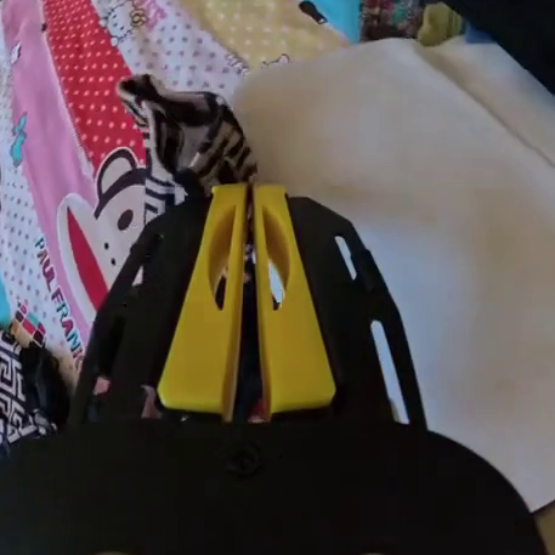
[request] How far back from the lens is pixel <327, 16> (centimetres)? Answer in JSON.
[reply] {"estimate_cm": 29}
[request] How distant is pixel <327, 16> from pixel <128, 430> (centimetres)? Answer in JSON.
[reply] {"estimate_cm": 39}
[request] What's the spatial distance between pixel <12, 388> and pixel <272, 103> (centimetres)? Answer in JSON.
[reply] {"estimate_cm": 46}
[request] how far away is pixel <131, 232> from pixel <108, 277>
Measure in centimetres. Answer in JSON.
[reply] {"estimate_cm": 6}
[request] Pixel <108, 277>: how much farther than pixel <128, 430> (centimetres)? Answer in JSON.
[reply] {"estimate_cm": 29}
[request] Depth reading at pixel <21, 262> (centimetres)? Answer in JSON.
[reply] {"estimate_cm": 38}
